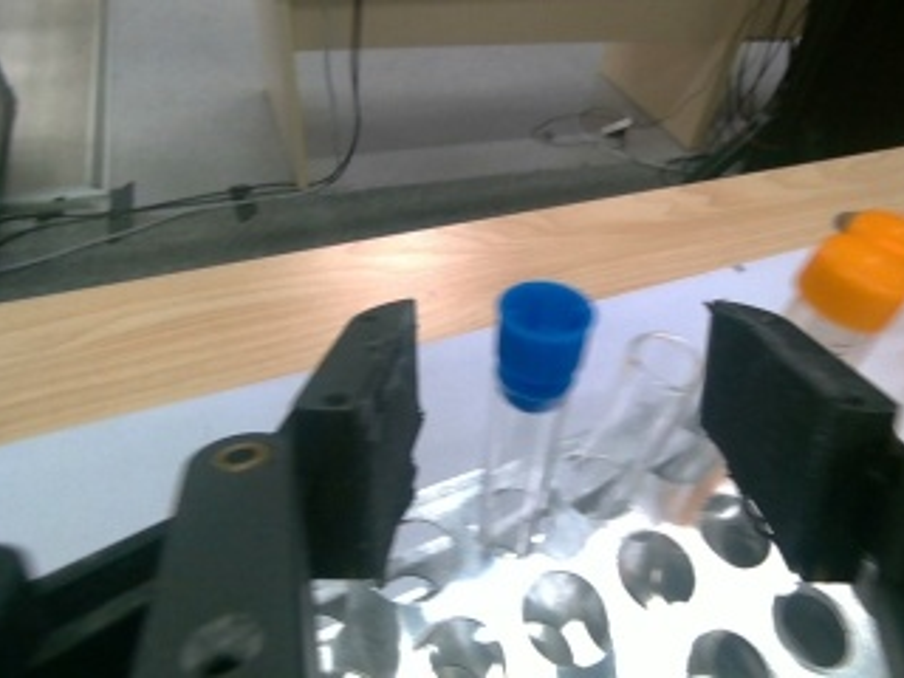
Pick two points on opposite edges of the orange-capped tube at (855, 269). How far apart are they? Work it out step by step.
True span: about 1.9 cm
Edge pixels: (826, 243), (900, 309)
Apparent span = sqrt((900 - 826)^2 + (309 - 243)^2) = 99 px
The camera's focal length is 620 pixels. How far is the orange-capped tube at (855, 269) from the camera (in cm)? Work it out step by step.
Depth = focal length * true span / apparent span = 620 * 1.9 / 99 = 11.9 cm
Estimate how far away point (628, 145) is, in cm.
187.4
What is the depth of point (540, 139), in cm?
183.4
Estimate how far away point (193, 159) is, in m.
1.56
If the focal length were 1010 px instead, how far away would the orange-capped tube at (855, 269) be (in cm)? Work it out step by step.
Depth = focal length * true span / apparent span = 1010 * 1.9 / 99 = 19.4 cm
